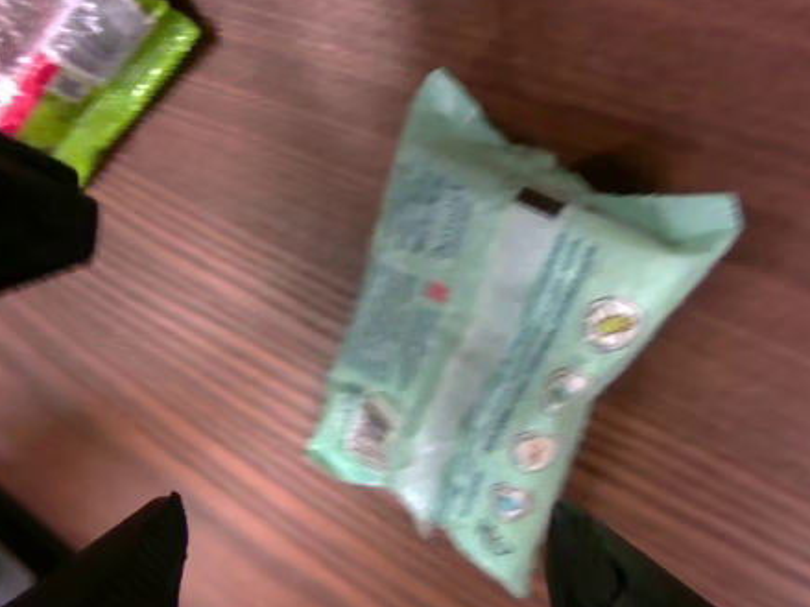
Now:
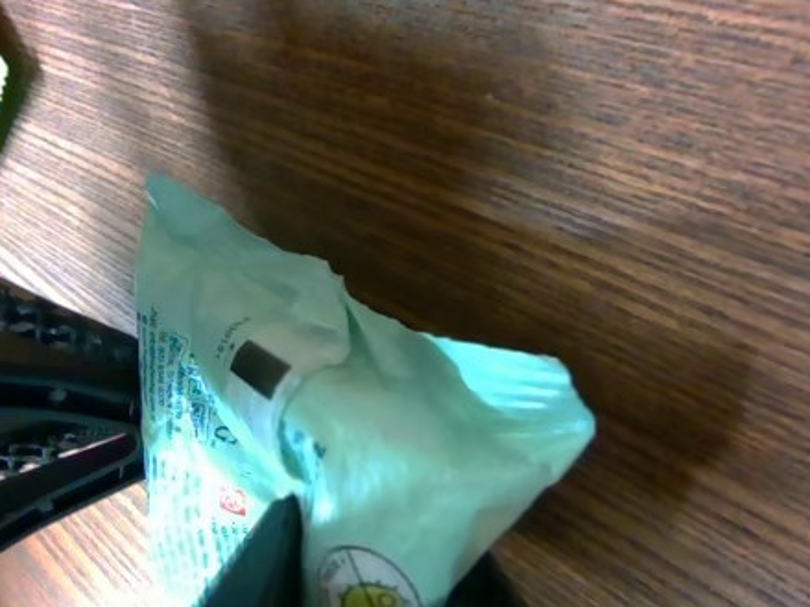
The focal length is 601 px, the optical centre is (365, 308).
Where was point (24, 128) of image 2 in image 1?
[192, 80]
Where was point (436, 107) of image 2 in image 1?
[556, 63]
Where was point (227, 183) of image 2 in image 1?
[392, 114]
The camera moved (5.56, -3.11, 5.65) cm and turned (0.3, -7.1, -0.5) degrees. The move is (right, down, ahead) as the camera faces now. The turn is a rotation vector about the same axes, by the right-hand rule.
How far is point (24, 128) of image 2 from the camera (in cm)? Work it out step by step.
Same point in image 1: (192, 80)
Lens distortion: small
Without the rotation = (192, 80) rotated by (-0.3, 7.1, 0.5) degrees = (272, 89)
Parallax in x = 272 - 24 = 248 px
Pixels from centre = 272 - 365 = -93 px
Depth = (focal length * move right - pixels from centre * move ahead) / parallax = (601 * 5.56 - (-93) * 5.65) / 248 = (3341.56 - (-525.45)) / 248 = 3867.01 / 248 = 15.6 cm
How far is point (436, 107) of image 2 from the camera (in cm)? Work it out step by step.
Same point in image 1: (556, 63)
Lens distortion: small
Without the rotation = (556, 63) rotated by (-0.3, 7.1, 0.5) degrees = (644, 57)
Parallax in x = 644 - 436 = 208 px
Pixels from centre = 644 - 365 = 279 px
Depth = (focal length * move right - pixels from centre * move ahead) / parallax = (601 * 5.56 - 279 * 5.65) / 208 = (3341.56 - 1576.35) / 208 = 1765.21 / 208 = 8.5 cm
